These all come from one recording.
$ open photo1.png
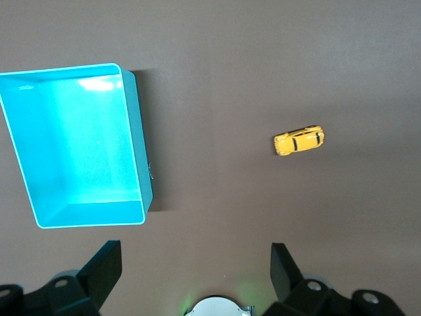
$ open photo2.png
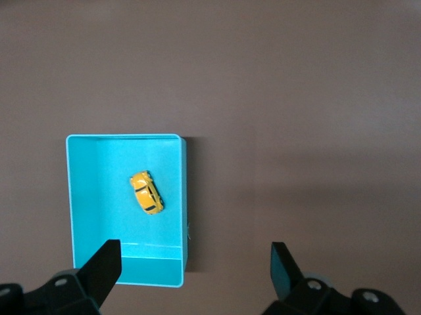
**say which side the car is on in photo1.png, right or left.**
right

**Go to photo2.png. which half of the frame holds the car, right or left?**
left

